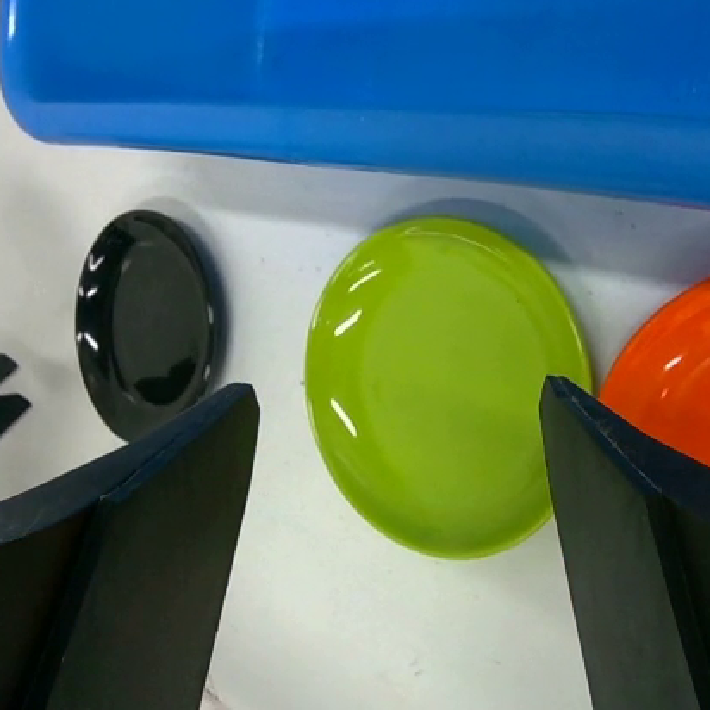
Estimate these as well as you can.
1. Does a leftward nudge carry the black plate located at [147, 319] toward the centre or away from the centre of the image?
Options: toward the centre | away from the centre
away from the centre
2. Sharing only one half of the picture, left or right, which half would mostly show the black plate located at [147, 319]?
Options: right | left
left
